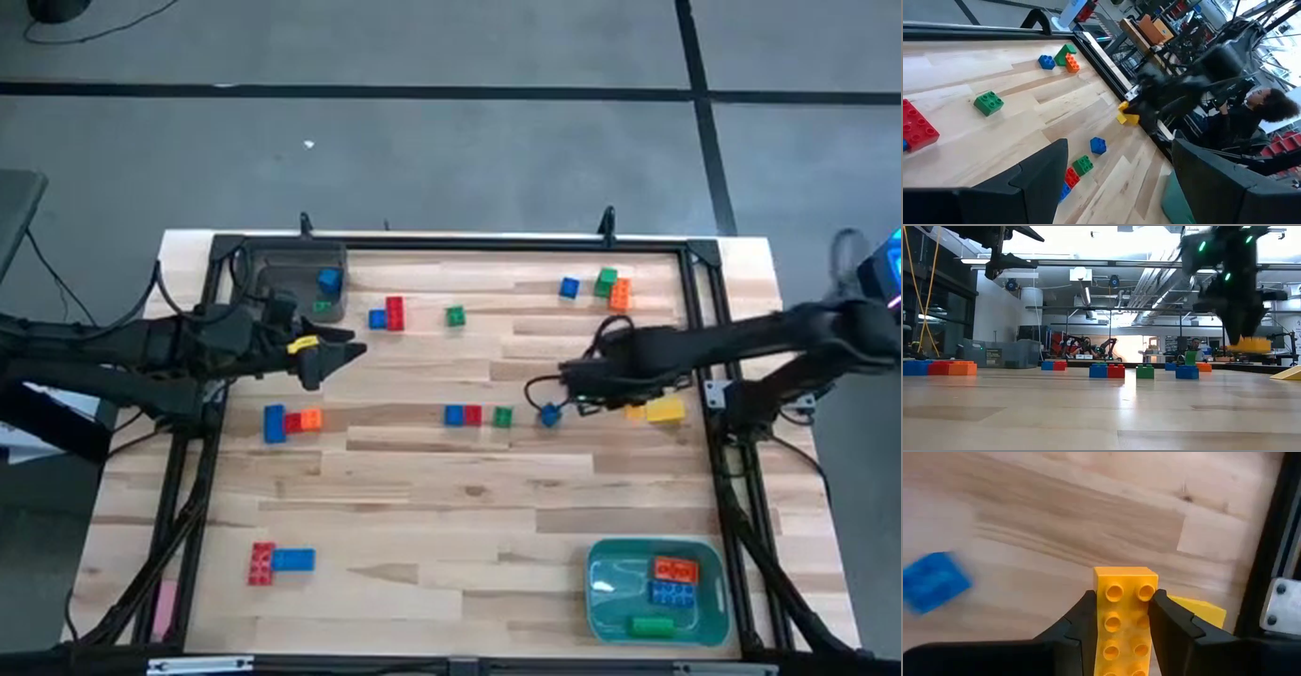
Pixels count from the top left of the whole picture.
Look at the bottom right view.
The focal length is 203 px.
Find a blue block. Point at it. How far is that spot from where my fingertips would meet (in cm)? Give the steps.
Where the fingertips would meet: at (1125, 599), depth ≈ 10.9 cm
Blue block: at (934, 581), depth ≈ 14.1 cm
Forward = object depth − fingertip depth = 14.1 − 10.9 = 3.2 cm
Right of the fingertips ≈ -13.2 cm
Down from the fingertips ≈ -0.7 cm
Distance = √(forward² + right² + down²) = √(3.2² + (-13.2)² + (-0.7)²) = 13.6 cm
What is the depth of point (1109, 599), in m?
0.096
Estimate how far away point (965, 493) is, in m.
0.152
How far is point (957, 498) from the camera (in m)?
0.151
